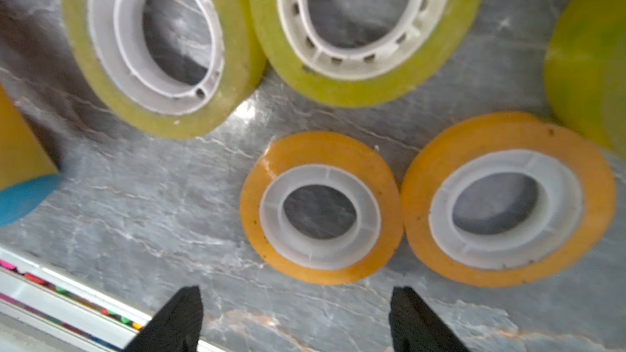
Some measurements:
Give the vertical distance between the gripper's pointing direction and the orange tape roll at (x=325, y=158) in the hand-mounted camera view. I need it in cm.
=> Up 4.6 centimeters.
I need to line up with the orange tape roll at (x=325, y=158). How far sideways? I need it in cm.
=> Right 1.0 centimeters.
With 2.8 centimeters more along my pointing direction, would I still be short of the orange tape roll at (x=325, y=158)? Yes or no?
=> No.
